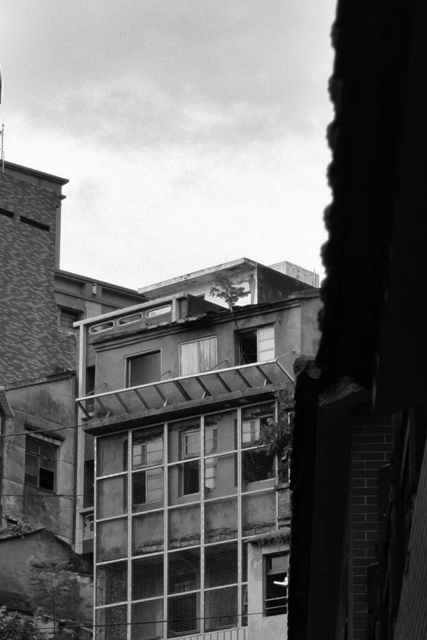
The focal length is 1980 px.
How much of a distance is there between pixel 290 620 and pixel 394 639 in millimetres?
8589

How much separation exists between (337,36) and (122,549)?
174 ft

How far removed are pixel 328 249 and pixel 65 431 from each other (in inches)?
2416

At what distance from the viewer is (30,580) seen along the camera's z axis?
6105cm

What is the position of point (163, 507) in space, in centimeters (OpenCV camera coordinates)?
(-145, 541, 5725)

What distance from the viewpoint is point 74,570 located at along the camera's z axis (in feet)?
205

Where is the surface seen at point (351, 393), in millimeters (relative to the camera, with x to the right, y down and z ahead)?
(966, 517, 13962)

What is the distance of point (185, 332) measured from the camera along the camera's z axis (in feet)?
201

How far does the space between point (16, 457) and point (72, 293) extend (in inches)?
328

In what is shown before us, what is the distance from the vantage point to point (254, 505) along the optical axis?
55195 millimetres

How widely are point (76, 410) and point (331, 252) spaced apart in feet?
203

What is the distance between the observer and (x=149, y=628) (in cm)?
5552

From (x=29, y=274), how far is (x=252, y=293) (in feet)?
26.1

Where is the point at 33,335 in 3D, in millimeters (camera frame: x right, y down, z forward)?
(-6046, 531, 66383)

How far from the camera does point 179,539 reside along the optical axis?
186ft

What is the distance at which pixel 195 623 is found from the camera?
179ft

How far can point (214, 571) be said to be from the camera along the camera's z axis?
181ft

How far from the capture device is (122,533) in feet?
190
